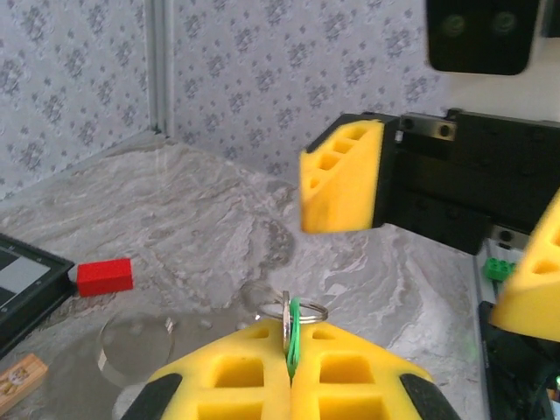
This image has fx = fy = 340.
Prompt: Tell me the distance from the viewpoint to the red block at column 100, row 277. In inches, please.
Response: 16.1 inches

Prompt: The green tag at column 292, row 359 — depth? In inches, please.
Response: 2.7 inches

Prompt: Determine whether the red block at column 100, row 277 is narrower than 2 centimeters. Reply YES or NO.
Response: NO

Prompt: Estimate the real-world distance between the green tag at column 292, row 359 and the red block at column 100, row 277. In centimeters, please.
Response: 41.0 centimeters

